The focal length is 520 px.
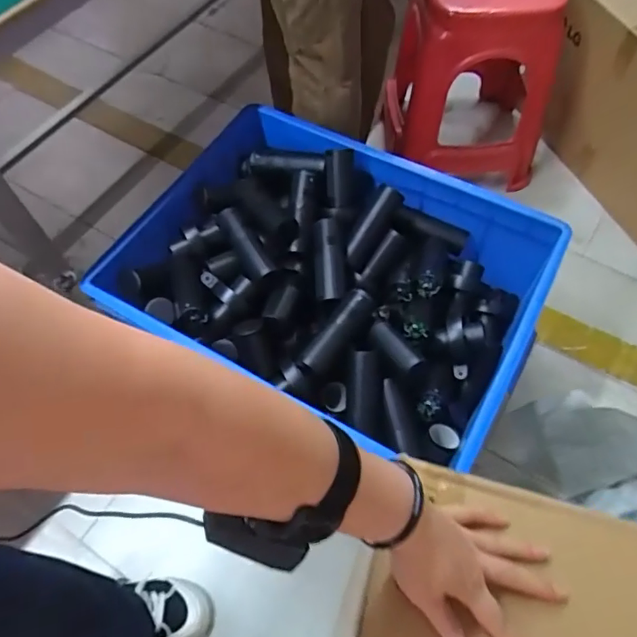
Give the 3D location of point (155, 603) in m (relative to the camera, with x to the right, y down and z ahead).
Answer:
(-0.288, 0.502, 0.921)

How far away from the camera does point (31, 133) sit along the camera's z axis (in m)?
1.619

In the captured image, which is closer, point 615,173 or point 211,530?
point 211,530

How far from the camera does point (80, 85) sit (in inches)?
73.52

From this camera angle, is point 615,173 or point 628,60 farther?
point 615,173

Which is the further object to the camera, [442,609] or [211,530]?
[442,609]

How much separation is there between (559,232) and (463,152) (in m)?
0.524

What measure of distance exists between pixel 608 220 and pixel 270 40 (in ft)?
3.359

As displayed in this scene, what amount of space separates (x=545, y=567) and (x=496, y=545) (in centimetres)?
4.2

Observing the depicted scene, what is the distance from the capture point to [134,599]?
0.911 metres

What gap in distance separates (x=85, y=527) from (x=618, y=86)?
1.589m

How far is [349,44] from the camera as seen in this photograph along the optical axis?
1046 millimetres

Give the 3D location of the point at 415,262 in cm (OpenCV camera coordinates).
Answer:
(18.7, -10.9, 101.0)

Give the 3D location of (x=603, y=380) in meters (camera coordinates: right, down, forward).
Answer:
(0.654, 0.143, 1.199)

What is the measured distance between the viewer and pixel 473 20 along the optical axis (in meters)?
1.141

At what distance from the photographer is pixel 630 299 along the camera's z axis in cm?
135.1

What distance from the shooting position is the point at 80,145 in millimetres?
1588

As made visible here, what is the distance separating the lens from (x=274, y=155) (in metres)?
1.074

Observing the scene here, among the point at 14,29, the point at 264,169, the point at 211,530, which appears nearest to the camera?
the point at 211,530

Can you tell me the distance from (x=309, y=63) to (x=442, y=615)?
3.341 ft

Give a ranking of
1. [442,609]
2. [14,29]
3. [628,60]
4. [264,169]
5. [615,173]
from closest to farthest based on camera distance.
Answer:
[442,609], [14,29], [264,169], [628,60], [615,173]

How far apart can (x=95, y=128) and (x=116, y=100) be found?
164mm

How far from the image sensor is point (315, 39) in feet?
3.330
